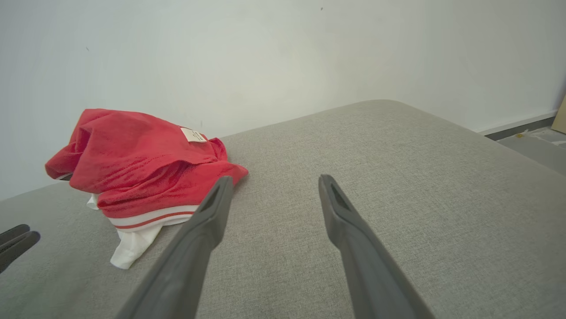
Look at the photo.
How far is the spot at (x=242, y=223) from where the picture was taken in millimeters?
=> 232
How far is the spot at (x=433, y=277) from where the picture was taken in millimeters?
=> 157
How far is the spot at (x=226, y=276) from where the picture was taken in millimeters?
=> 190
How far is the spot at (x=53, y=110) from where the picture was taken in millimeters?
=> 538
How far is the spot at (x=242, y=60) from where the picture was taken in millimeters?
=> 548
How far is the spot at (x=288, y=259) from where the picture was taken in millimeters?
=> 192
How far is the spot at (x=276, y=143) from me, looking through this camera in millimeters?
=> 368
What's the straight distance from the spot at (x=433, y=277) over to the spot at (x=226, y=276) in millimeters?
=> 166
